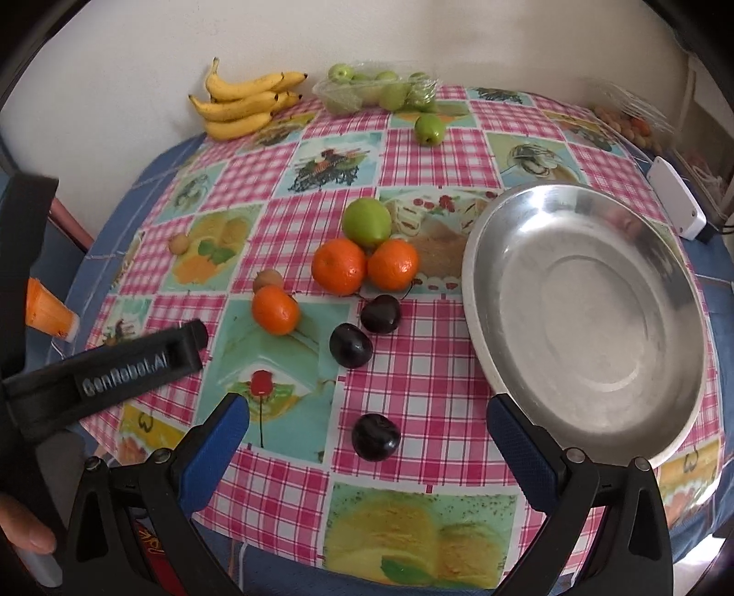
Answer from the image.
How far does point (480, 125) lie from the point of view of this shot? (Unit: centimeters)
Answer:
Roughly 28.2 centimetres.
Is distance camera to point (477, 510) smaller than 30 centimetres? Return a boolean.
Answer:
true
Depth reading at point (421, 540)? (Unit: centimeters)
Answer:
I'd say 12.4 centimetres.
From the camera's point of view, is point (568, 399) or point (400, 211) farther away?
Answer:
My answer is point (400, 211).
I want to know how far point (282, 473) is from the camera. (Unit: centimeters)
Answer:
About 15.8 centimetres.
From this vantage point, how far off is point (342, 94)? (Unit: centimeters)
Answer:
Looks like 30.5 centimetres.
Calculate the distance from point (568, 399) to point (400, 211). (Unit: centimeters)
Answer:
Around 20.2 centimetres, point to point.
Measure point (282, 473) to point (342, 94), straight line. (Unit: centimeters)
Answer:
Roughly 44.0 centimetres in a straight line.
